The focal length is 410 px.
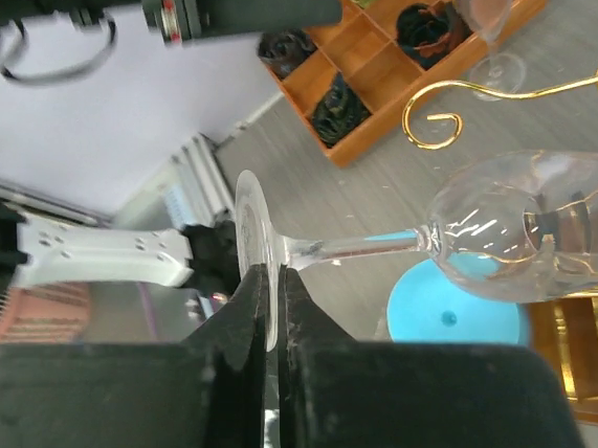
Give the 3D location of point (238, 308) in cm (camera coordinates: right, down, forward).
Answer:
(-1.5, 2.0, 9.9)

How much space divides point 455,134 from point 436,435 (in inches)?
21.74

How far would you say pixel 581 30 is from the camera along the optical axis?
52.4cm

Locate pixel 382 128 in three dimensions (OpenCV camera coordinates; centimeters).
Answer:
(12.1, -13.9, 60.4)

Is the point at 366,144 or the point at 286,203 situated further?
the point at 286,203

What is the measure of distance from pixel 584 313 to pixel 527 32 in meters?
0.37

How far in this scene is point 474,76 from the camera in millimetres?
573

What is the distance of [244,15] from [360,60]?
1.671 ft

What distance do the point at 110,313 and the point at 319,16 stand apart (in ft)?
2.49

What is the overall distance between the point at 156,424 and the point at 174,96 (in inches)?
29.88

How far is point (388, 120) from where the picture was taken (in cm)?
59.5

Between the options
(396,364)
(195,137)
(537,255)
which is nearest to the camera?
(396,364)

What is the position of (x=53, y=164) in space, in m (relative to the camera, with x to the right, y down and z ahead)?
(-0.442, -0.107, 0.717)

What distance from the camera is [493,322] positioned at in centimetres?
24.5

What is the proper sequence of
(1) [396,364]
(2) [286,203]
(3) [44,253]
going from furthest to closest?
(2) [286,203] → (3) [44,253] → (1) [396,364]

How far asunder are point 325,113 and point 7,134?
0.51 m

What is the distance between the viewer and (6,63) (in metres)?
0.55

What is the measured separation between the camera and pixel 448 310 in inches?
10.15

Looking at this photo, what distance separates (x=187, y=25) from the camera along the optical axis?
7.47 inches

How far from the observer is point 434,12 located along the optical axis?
21.74 inches

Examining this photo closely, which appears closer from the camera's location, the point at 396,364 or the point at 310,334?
the point at 396,364

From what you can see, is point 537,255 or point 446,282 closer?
point 537,255

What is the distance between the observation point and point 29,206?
72.2cm
